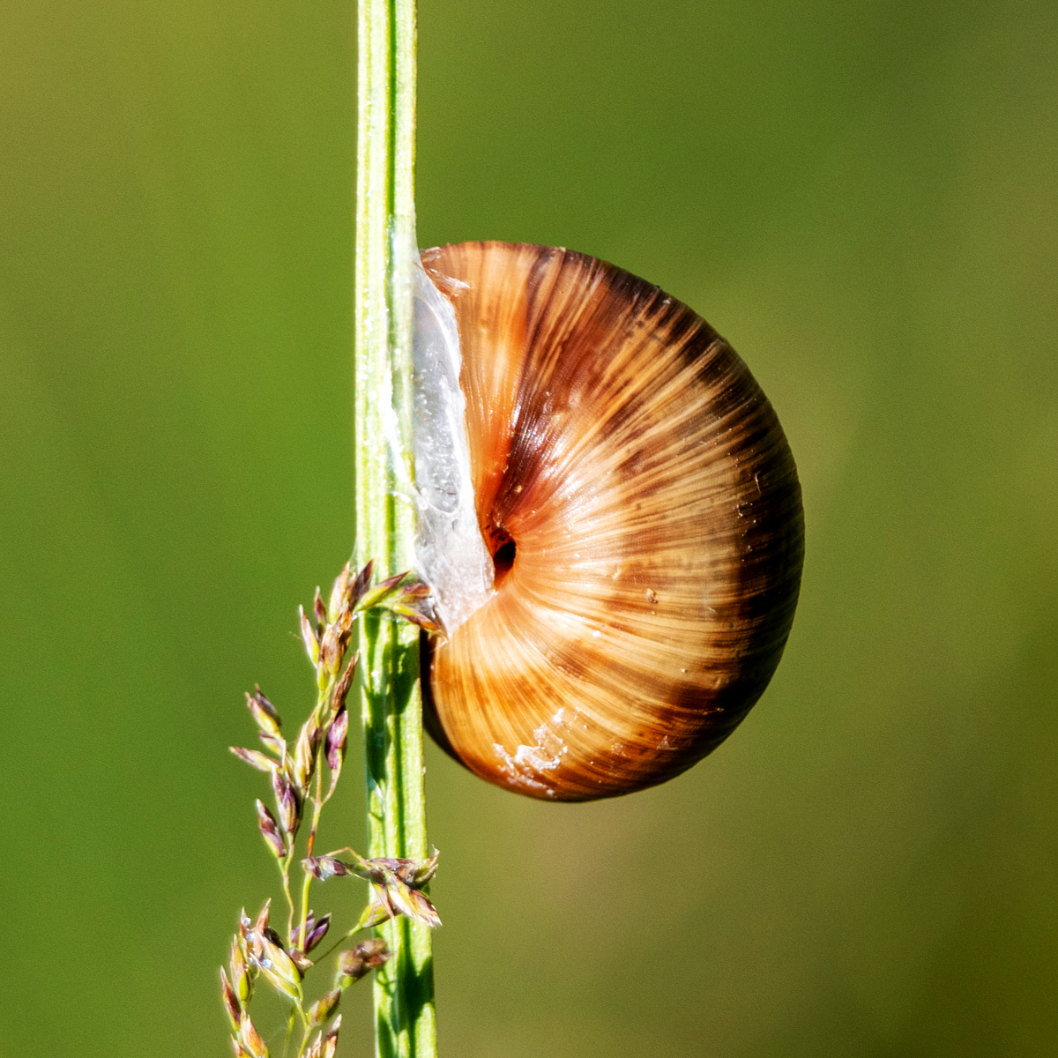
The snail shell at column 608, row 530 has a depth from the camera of 3.6 centimeters.
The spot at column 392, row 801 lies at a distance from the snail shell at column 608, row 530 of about 0.9 centimeters.
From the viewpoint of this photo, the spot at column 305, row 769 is 3.2 centimeters away.
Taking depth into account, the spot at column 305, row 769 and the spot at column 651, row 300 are 1.6 centimeters apart.
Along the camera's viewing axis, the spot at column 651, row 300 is 3.6 centimeters out.
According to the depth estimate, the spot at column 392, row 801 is 3.5 centimeters from the camera.
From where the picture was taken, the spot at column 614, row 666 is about 3.6 centimeters away.
